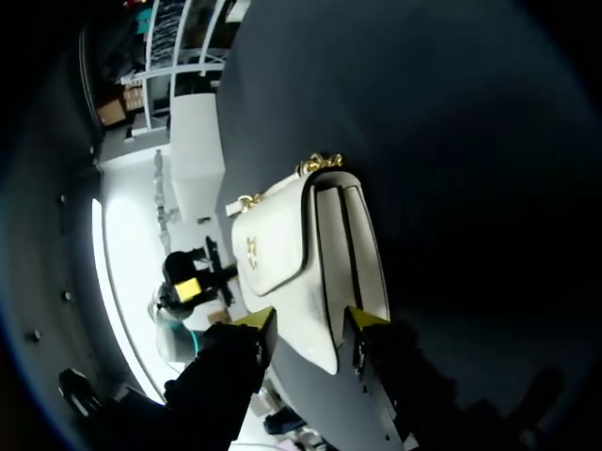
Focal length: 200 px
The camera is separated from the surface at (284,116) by 0.191 metres.
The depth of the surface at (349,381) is 0.201 metres.
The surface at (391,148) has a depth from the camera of 0.106 metres.
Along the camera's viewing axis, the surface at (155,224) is 2.107 metres out.
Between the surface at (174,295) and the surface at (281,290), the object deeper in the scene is the surface at (174,295).
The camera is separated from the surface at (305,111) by 0.161 metres.
